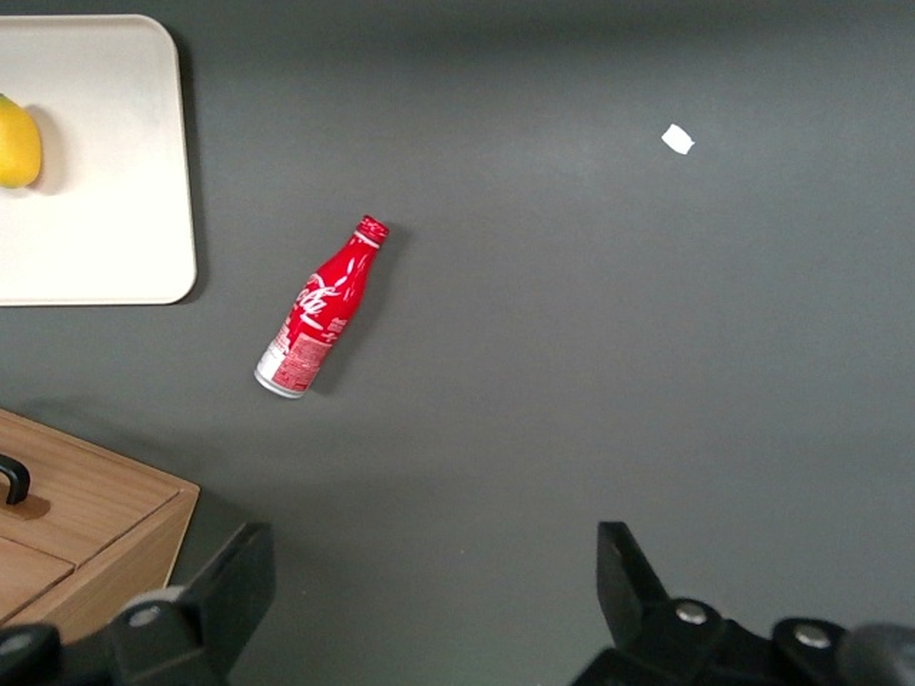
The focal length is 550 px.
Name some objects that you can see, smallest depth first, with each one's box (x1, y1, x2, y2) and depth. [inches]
wooden drawer box: [0, 410, 199, 642]; 18.1 in
red bottle: [254, 216, 389, 399]; 19.8 in
yellow lemon: [0, 94, 41, 189]; 19.9 in
white paper scrap: [662, 124, 695, 154]; 20.8 in
white tray: [0, 16, 196, 306]; 21.4 in

